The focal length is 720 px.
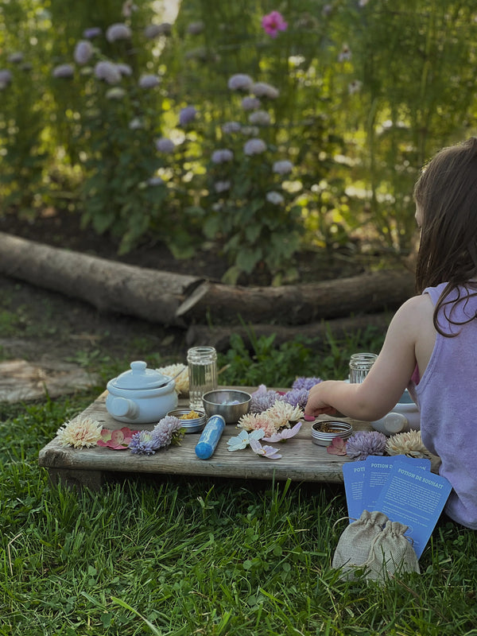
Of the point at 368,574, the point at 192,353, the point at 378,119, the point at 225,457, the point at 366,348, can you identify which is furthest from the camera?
the point at 378,119

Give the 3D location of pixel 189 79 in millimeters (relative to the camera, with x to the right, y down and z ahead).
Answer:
(-316, -1539, 4680)

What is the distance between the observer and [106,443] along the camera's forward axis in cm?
216

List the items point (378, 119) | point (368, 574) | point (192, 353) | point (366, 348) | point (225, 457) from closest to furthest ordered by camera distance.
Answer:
point (368, 574) < point (225, 457) < point (192, 353) < point (366, 348) < point (378, 119)

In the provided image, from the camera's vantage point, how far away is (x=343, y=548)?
1.81 m

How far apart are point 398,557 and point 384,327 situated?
1.95 meters

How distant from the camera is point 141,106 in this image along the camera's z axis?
187 inches

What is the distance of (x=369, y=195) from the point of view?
464cm

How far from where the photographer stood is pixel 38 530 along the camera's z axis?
79.4 inches

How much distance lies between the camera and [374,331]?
3.58m

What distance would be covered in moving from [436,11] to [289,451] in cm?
256

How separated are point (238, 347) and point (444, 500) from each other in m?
1.59

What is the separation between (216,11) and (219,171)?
963 mm

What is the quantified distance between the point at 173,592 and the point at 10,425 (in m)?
1.27

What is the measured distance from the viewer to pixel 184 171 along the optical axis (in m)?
4.69

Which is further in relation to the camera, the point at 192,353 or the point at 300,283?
the point at 300,283

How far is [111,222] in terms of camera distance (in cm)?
497

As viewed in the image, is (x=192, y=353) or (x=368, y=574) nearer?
(x=368, y=574)

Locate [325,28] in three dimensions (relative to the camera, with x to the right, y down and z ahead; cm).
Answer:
(51, -169, 422)

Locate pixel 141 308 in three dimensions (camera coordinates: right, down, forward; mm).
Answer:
(-513, -49, 3844)

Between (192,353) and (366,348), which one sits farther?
(366,348)

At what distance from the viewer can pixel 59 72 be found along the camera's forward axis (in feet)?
16.0

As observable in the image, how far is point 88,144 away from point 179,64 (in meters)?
0.86
